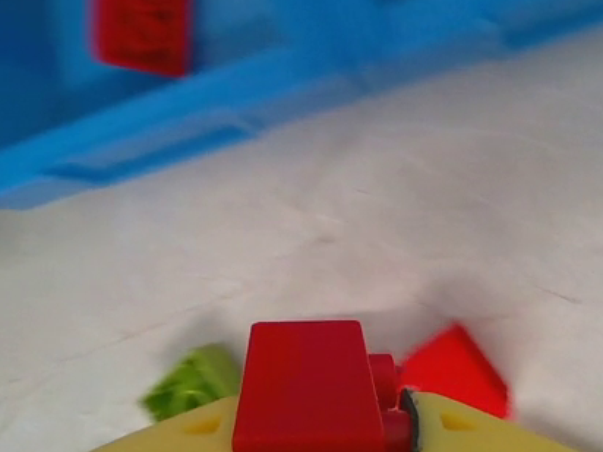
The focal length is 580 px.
### Q: distance between the red lego at <311, 436> and the spot at <196, 331>, in millimeters? Roughly is fine. Spell it out.
one hundred sixty-nine millimetres

### Does the camera see the red lego at <311, 436> from a shorter distance than the spot at <371, 322>? Return a boolean.
true

### Camera-to-spot at <195, 310> range, in millimeters? Roughly is fine. Spell it out.
two hundred thirty-eight millimetres

### in the picture how much farther away the spot at <54, 81> is than the spot at <597, 127>
Report lengths in millimeters. Roughly is fine. Spell it out.
seventy millimetres

